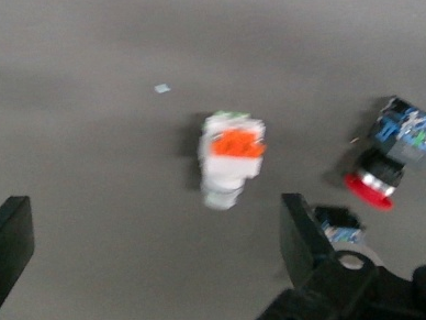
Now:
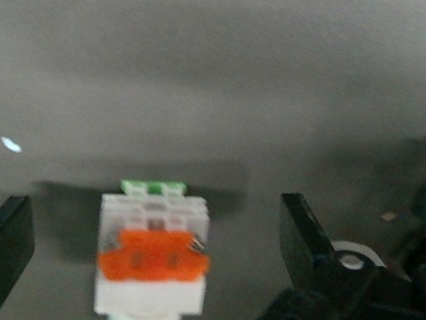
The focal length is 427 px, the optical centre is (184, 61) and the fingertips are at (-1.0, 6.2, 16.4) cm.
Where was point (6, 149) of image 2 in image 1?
[159, 91]
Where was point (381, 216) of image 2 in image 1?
[351, 140]
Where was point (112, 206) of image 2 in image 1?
[215, 120]
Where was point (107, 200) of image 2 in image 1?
[209, 118]
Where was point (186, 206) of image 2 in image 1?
[252, 122]
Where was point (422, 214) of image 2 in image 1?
[372, 138]
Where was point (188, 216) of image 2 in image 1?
[254, 126]
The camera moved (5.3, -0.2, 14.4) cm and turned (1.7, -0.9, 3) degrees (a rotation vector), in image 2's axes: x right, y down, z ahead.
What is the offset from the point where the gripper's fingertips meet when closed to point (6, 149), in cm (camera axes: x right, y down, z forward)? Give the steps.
Match in image 1: (159, 91)
Lens distortion: small
With the camera's turn undone = (159, 91) rotated by (-1.7, 0.9, -3) degrees = (168, 105)
Shift in x = 168 − 6 = 162 px
Pixels from centre = 168 − 184 = -16 px
Depth = (focal length × move right − pixels from centre × move ahead) ÷ shift = (427 × 5.3 − (-16) × 14.4) ÷ 162 = (2263.1 − (-230.4)) ÷ 162 = 2493.5 ÷ 162 = 15.4 cm
Right of the camera = (x − centre x) × depth ÷ focal length = (6 − 184) × 15.4 ÷ 427 = -6.4 cm
Down from the camera = (y − centre y) × depth ÷ focal length = (149 − 61) × 15.4 ÷ 427 = 3.2 cm
Offset = (right, down, depth) − fingertips = (-6.4, 3.2, 15.4) − (-1.0, 6.2, 16.4) = (-5.4, -3.0, -1.0) cm
Between the fingers? no
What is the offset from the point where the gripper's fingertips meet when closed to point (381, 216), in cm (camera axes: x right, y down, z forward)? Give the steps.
Match in image 1: (351, 140)
Lens distortion: small
With the camera's turn undone = (351, 140) rotated by (-1.7, 0.9, -3) degrees = (364, 145)
Shift in y = 145 − 216 = -71 px
Pixels from centre = 145 − 61 = 84 px
Depth = (focal length × move down − pixels from centre × move ahead) ÷ shift = (427 × (-0.2) − 84 × 14.4) ÷ (-71) = (-85.4 − 1209.6) ÷ (-71) = -1295 ÷ (-71) = 18.2 cm
Right of the camera = (x − centre x) × depth ÷ focal length = (381 − 184) × 18.2 ÷ 427 = 8.4 cm
Down from the camera = (y − centre y) × depth ÷ focal length = (216 − 61) × 18.2 ÷ 427 = 6.6 cm
Offset = (right, down, depth) − fingertips = (8.4, 6.6, 18.2) − (-1.0, 6.2, 16.4) = (9.4, 0.4, 1.8) cm
Between the fingers? no
